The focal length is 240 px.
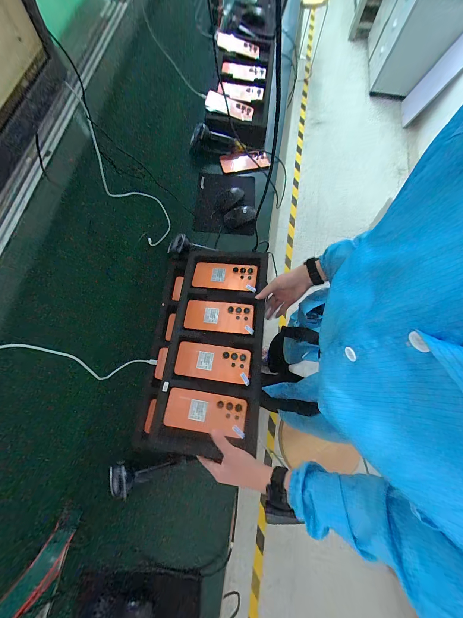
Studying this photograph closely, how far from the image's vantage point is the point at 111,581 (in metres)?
0.47

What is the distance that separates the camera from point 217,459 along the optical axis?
46.1cm

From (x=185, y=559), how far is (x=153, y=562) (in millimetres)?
68

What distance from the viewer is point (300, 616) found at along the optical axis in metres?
1.19

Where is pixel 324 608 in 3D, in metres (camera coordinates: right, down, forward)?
(0.471, 1.512, 1.191)

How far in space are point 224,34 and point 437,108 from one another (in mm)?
1849

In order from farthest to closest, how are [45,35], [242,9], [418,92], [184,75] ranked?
[418,92]
[242,9]
[184,75]
[45,35]

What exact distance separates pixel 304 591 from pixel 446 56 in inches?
136.88

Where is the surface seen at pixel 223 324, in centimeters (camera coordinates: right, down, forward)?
(-1.9, 3.8, 57.9)

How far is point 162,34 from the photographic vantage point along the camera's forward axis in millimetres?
677

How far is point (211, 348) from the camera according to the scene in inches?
21.84

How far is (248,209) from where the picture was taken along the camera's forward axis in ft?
2.48

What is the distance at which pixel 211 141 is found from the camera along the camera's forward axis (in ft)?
2.62

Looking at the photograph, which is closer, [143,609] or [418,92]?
[143,609]

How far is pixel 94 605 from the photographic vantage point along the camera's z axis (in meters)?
0.45

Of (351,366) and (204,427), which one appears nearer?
(351,366)

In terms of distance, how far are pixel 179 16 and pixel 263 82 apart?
1.329 ft

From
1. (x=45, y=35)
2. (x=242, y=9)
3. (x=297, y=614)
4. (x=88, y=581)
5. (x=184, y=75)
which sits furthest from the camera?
(x=297, y=614)

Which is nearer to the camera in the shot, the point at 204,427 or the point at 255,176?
the point at 204,427

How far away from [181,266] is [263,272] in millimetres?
235

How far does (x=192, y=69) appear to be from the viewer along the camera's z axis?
2.302 feet

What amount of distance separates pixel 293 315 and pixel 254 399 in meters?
0.30

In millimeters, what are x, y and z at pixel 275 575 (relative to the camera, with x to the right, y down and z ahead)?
(236, 1423, 1256)
